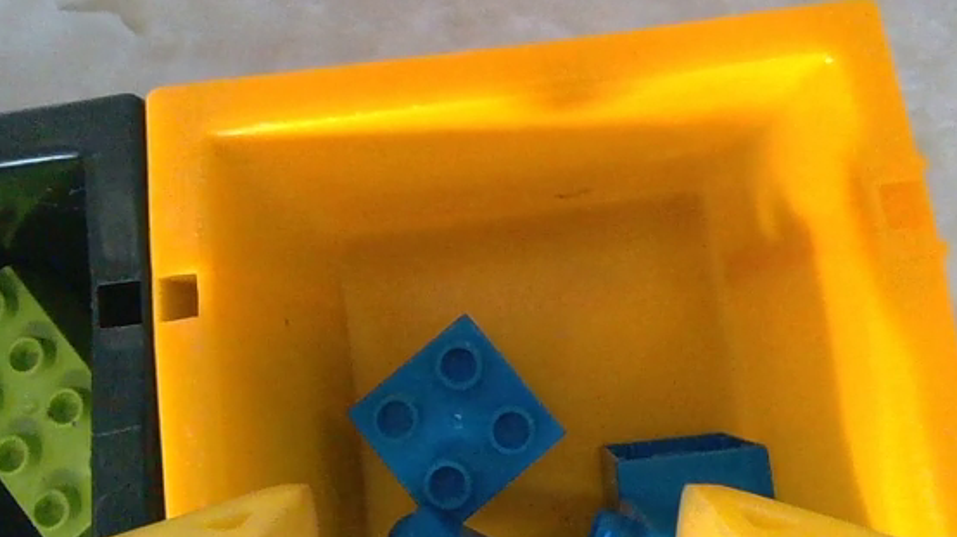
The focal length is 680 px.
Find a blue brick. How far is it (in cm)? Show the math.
Pixel: (453, 420)
Edge pixels: (395, 474), (516, 374)
Span in pixels = sqrt((516 - 395)^2 + (474 - 374)^2) = 157 px
Actual span ≈ 3.1 cm
Distance from the camera = focal length * actual span / span in pixels = 680 * 3.1 / 157 = 13.4 cm
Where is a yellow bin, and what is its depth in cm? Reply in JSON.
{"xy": [679, 216], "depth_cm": 18.0}
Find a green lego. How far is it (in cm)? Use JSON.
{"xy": [16, 384], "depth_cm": 15.9}
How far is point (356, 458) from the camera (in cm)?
16.8
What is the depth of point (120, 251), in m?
0.10
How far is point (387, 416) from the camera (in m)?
0.14
